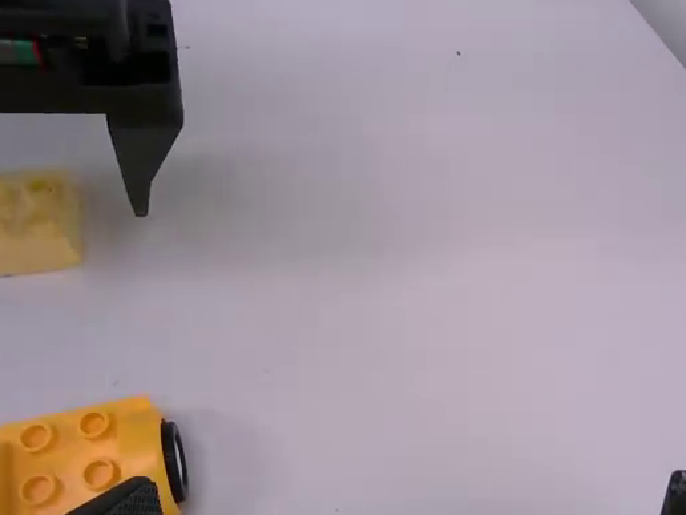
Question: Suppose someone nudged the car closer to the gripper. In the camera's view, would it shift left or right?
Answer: Right.

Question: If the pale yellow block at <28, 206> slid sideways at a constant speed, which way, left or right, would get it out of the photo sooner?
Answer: Left.

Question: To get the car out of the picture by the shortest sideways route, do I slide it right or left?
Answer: Left.

